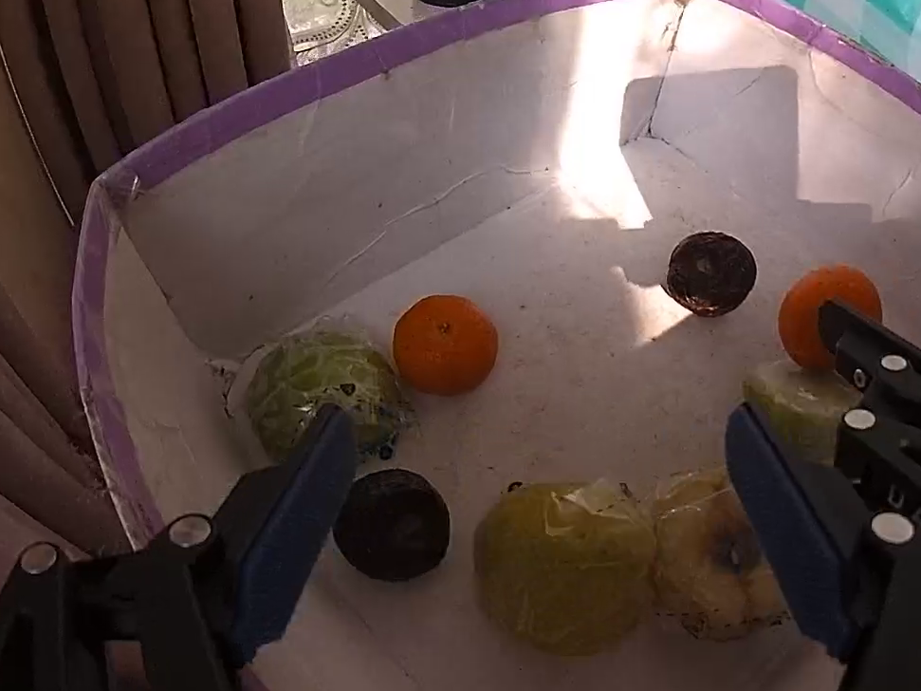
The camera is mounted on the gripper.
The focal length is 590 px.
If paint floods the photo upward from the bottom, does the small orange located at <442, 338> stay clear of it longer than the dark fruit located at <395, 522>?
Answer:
yes
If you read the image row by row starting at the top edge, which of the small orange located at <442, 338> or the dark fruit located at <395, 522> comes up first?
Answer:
the small orange
